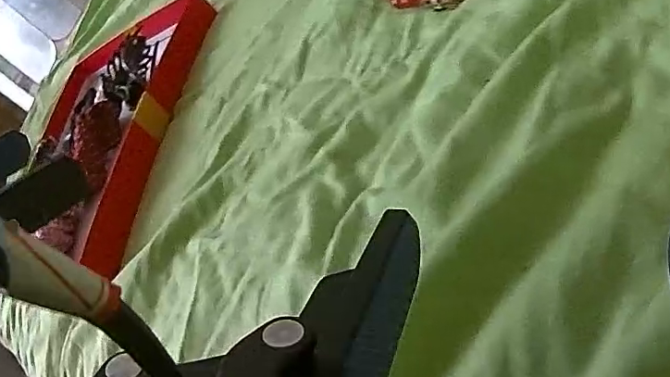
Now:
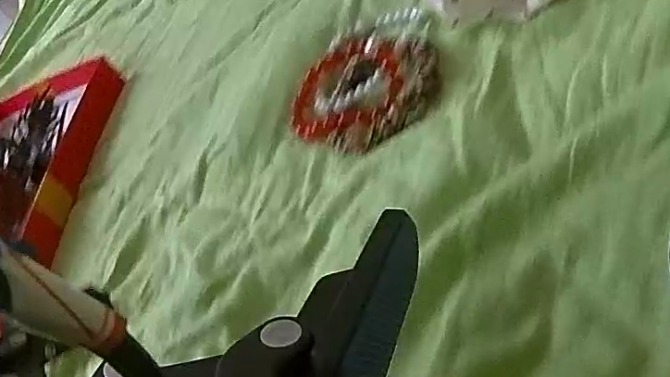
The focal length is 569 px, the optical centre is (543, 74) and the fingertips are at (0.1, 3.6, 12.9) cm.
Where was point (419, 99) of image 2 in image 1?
out of view
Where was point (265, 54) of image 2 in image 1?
out of view
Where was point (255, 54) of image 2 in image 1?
out of view
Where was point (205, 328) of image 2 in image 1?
[311, 170]
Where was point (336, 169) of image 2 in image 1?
[432, 23]
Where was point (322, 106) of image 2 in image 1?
out of view
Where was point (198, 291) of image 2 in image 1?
[304, 144]
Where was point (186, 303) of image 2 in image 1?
[292, 158]
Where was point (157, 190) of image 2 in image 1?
[259, 81]
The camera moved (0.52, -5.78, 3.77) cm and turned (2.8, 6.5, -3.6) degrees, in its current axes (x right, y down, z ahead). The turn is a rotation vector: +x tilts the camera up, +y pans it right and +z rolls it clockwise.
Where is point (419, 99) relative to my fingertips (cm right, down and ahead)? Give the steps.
Same point in image 1: out of view, so can't triangulate
Depth by eye: about 23.6 cm
Right of the camera = (x - centre x) * depth / focal length = (419 - 543) * 23.6 / 569 = -5.1 cm
Down from the camera = (y - centre y) * depth / focal length = (99 - 74) * 23.6 / 569 = 1.0 cm
Offset = (right, down, depth) - fingertips = (-5.1, 1.0, 23.6) - (0.1, 3.6, 12.9) = (-5.2, -2.6, 10.7) cm
Would closing now pinch that exact spot? no
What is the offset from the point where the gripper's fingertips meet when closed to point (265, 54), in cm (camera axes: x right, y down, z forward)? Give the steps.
Same point in image 1: out of view, so can't triangulate
Depth by eye: about 29.3 cm
Right of the camera: about -15.7 cm
Down from the camera: about -1.2 cm
Offset = (right, down, depth) - fingertips = (-15.7, -1.2, 29.3) - (0.1, 3.6, 12.9) = (-15.8, -4.8, 16.4) cm
Would closing now pinch that exact spot? no
